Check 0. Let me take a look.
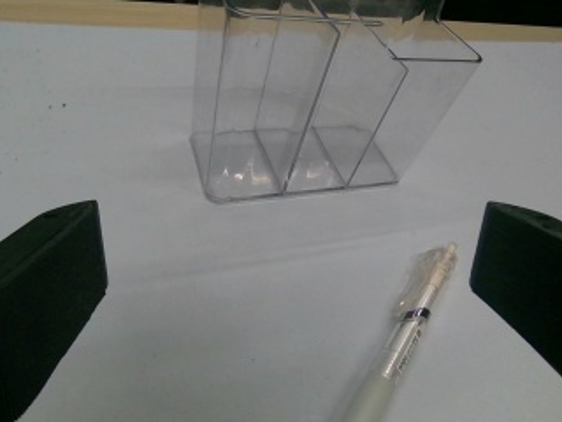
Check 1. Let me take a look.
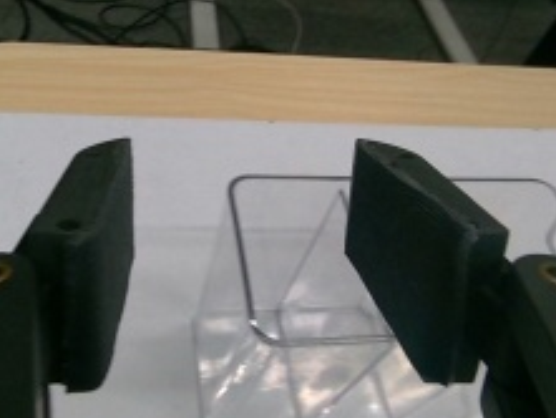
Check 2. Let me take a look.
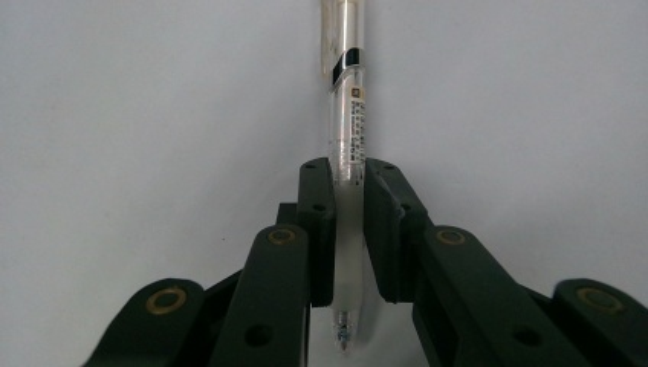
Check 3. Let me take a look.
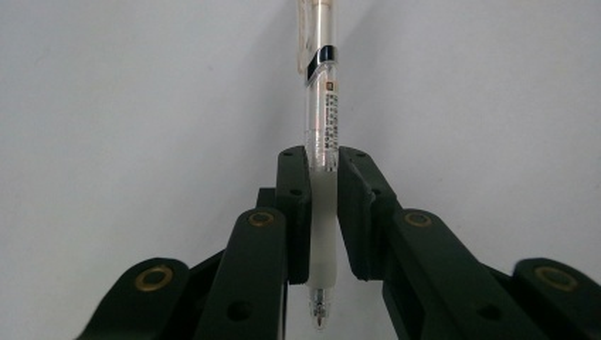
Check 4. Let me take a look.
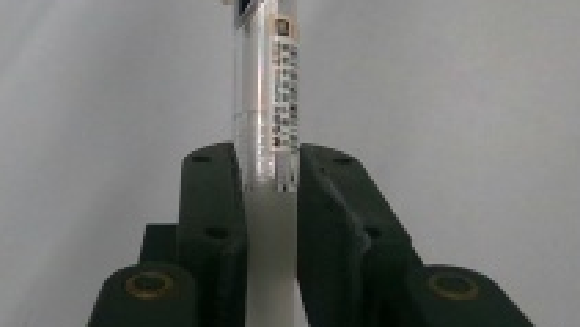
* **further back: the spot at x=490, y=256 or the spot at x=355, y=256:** the spot at x=490, y=256
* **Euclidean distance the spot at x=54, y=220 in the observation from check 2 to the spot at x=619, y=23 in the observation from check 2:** 219 millimetres
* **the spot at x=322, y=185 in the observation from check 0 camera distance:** 227 millimetres
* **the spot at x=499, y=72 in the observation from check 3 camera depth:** 145 millimetres
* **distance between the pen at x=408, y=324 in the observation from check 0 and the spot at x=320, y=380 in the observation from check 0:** 50 millimetres
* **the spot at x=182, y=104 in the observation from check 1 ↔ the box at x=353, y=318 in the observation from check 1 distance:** 190 millimetres
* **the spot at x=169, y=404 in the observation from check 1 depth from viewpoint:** 235 millimetres
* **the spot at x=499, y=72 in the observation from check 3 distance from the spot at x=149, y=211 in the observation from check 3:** 188 millimetres
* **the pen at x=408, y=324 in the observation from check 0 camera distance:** 177 millimetres
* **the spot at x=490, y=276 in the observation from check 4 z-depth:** 179 millimetres
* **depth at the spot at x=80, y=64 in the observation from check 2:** 139 millimetres
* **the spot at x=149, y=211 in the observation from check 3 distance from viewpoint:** 161 millimetres
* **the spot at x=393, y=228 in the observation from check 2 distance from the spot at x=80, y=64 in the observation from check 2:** 147 millimetres
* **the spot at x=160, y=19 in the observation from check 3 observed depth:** 172 millimetres
